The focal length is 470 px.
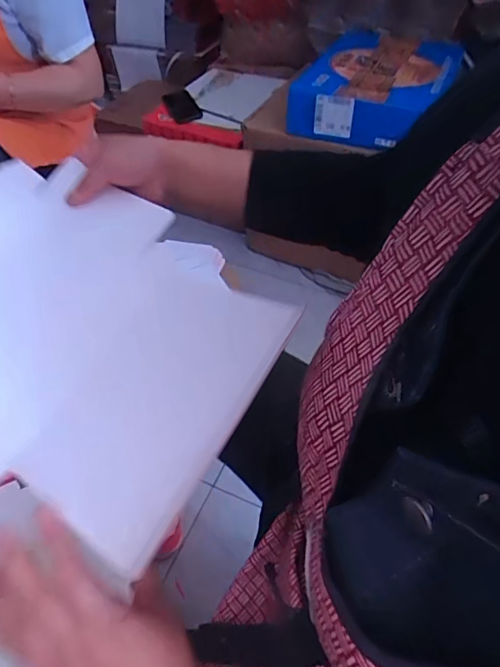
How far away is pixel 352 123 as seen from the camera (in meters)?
1.01

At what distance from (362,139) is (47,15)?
670mm

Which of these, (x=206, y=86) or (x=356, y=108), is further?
(x=206, y=86)

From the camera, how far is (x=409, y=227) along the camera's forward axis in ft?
0.84

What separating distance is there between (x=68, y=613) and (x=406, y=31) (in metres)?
1.49

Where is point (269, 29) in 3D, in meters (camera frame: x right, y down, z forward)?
(0.059, -0.924, 1.440)

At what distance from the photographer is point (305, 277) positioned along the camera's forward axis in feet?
4.16

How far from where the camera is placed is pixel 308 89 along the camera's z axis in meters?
1.01

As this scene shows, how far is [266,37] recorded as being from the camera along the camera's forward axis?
144.8cm

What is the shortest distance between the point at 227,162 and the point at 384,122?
0.68 m

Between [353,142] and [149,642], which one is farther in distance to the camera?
[353,142]

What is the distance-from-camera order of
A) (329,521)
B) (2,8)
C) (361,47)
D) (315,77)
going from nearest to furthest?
(329,521)
(2,8)
(315,77)
(361,47)

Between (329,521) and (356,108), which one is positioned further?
(356,108)

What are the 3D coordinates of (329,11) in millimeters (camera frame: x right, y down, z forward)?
(232, -935, 1375)

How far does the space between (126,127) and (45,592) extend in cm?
158.4

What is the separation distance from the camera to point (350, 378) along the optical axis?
262mm

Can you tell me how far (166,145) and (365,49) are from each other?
1.00 metres

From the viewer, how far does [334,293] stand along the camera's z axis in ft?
4.22

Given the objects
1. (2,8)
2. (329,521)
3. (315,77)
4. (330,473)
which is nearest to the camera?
(329,521)

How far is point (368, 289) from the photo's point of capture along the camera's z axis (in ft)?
0.89

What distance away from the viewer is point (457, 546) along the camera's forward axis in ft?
0.60

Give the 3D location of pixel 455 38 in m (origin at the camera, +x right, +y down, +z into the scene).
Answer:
(0.543, -0.780, 1.253)

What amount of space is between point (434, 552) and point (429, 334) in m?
0.09
